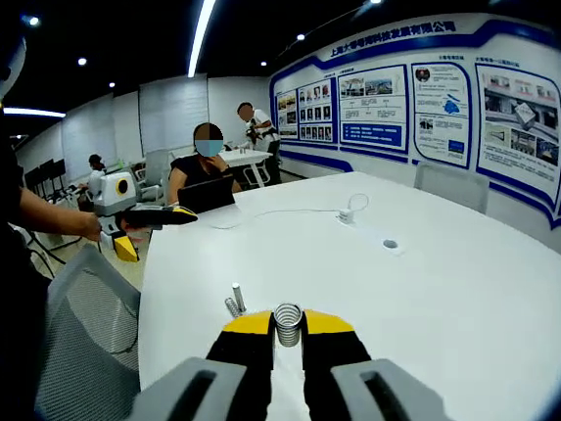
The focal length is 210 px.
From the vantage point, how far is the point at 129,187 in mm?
284

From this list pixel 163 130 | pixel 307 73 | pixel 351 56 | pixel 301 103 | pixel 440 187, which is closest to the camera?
pixel 440 187

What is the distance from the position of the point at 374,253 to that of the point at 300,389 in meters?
0.353

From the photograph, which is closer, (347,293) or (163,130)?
(347,293)

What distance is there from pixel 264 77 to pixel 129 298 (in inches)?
211.73

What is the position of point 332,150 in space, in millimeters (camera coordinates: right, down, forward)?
(815, -960, 3105)

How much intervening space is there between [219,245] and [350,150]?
2.663m

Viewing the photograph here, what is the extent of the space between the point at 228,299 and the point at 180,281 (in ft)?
0.463

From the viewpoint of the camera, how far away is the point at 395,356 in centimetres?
20.3

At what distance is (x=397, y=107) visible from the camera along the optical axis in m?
1.853

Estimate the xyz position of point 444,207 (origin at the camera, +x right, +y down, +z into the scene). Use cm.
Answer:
(68.4, -1.9, 66.8)

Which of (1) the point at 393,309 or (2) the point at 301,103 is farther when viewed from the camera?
(2) the point at 301,103

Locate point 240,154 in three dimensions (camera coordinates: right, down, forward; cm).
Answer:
(-54.3, -75.8, 267.4)

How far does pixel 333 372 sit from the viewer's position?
5.0cm

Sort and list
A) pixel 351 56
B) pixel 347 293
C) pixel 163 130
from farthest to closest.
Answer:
pixel 163 130, pixel 351 56, pixel 347 293

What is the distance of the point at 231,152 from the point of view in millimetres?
3051

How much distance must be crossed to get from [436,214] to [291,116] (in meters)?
3.864

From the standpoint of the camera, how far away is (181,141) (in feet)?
13.435

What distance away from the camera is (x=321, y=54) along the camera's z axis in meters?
2.616

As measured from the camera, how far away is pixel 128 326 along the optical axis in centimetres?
27.0

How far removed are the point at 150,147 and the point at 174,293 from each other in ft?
15.304

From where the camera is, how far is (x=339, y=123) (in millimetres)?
2790

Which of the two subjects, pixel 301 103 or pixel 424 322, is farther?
pixel 301 103
